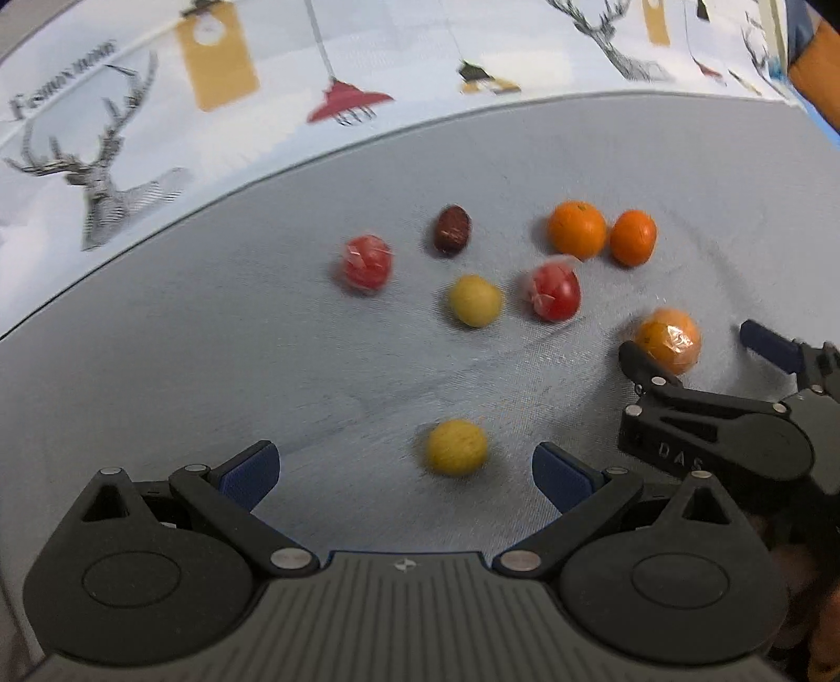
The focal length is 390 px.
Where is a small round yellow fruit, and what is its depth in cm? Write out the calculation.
Pixel: (455, 447)
Endpoints: (452, 418), (452, 477)
Apparent span = 477 - 418 = 59 px
Physical span ≈ 2.6 cm
Depth = focal length · physical span / apparent span = 390 · 2.6 / 59 = 17.2 cm
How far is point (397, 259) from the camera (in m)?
0.23
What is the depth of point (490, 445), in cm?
17.7
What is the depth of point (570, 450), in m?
0.17
